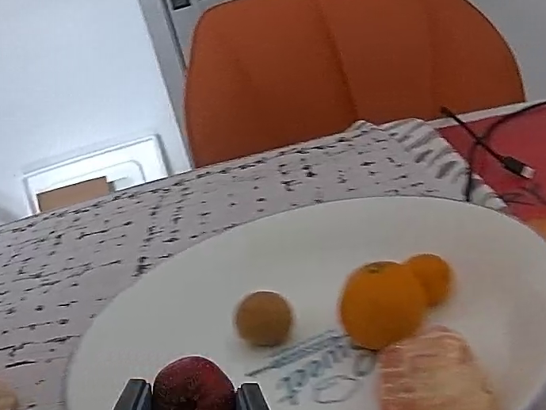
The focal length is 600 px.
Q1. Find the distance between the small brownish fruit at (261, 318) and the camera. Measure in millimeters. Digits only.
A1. 265

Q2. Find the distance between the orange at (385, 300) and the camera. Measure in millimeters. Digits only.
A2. 231

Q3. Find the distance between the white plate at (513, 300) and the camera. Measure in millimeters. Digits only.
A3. 211

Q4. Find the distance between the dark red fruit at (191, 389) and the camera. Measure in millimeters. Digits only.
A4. 127

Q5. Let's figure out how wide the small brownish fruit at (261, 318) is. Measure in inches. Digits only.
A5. 1.0

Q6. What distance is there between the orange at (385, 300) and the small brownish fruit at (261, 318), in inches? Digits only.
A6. 2.3

